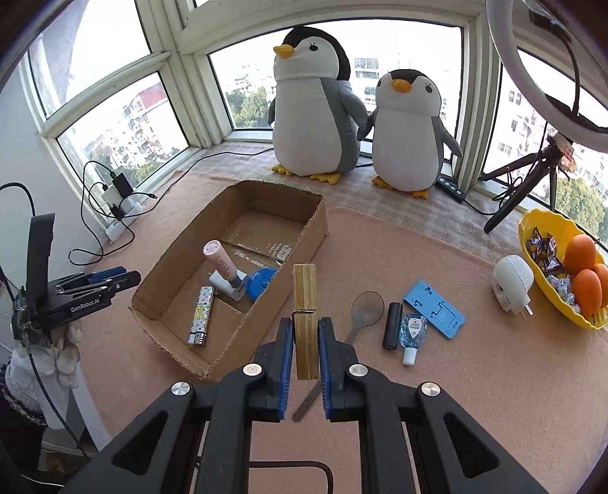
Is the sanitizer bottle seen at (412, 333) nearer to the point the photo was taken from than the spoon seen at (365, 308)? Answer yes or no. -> Yes
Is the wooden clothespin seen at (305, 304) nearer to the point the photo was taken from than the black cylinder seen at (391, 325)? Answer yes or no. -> Yes
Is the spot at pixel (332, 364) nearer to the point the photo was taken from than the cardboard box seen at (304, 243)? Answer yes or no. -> Yes
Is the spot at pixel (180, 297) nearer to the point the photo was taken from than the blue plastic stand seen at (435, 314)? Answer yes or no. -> No
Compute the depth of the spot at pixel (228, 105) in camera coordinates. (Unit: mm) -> 576
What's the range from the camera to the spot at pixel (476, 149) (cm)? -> 27.6
